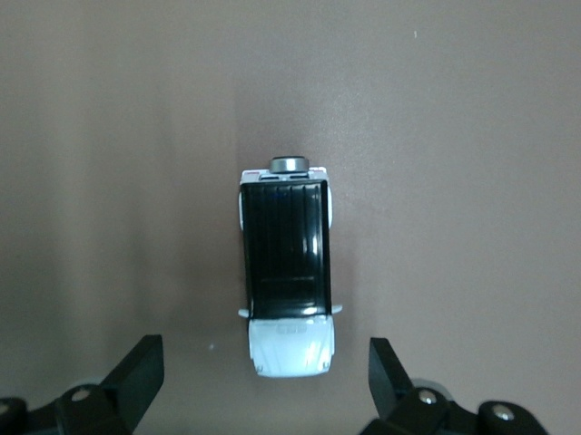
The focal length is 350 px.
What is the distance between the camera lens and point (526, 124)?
22.2 centimetres

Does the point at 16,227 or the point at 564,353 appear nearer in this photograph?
the point at 16,227

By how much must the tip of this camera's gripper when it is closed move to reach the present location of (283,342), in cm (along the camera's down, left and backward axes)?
(1.1, -0.6, -3.7)

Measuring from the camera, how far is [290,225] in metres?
0.180

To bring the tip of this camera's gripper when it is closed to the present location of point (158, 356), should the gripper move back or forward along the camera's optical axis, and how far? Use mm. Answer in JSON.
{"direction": "back", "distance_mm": 18}

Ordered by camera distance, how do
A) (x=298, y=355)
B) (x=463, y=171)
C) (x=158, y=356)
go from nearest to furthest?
(x=158, y=356), (x=298, y=355), (x=463, y=171)

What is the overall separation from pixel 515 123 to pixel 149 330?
272 mm

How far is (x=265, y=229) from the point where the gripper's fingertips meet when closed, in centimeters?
5.7

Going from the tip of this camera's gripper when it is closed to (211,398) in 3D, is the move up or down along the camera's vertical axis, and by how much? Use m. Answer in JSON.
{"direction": "down", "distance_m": 0.062}

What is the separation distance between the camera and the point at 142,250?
0.735 ft

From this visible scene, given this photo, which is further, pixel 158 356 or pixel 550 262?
pixel 550 262

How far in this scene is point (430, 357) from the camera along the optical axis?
0.781 feet

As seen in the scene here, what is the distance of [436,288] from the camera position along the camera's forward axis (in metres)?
0.233

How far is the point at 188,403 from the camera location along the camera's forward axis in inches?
9.33

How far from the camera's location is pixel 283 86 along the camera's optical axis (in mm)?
215

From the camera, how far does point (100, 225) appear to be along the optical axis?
0.221 metres

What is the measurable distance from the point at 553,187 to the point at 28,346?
1.181ft

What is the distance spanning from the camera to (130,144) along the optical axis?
216 millimetres

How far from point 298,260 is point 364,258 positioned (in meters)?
0.063

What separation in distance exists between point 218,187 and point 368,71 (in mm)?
118

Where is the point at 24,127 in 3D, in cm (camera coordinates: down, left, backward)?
(-5.6, 16.5, -21.3)

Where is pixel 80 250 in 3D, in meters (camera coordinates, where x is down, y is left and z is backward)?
(0.020, 0.136, -0.223)

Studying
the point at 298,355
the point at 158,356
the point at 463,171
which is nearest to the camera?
the point at 158,356

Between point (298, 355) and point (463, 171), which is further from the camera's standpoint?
point (463, 171)

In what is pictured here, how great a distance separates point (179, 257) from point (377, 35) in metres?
0.186

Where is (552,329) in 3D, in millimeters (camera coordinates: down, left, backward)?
(76, -178, -238)

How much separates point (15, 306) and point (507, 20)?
360 millimetres
